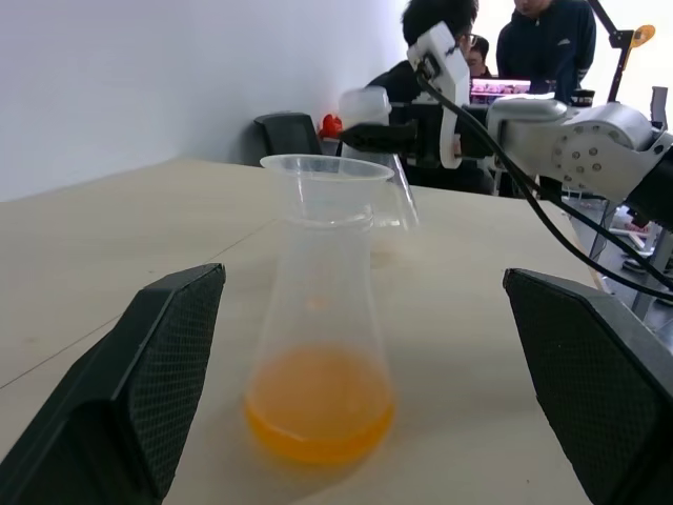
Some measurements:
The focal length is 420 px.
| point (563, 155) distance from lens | 30.0 centimetres |
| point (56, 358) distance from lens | 30.9 centimetres |
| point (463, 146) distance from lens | 33.1 centimetres |
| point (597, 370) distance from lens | 6.7 centimetres |
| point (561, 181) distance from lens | 31.3 centimetres |
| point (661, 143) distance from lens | 27.4 centimetres |
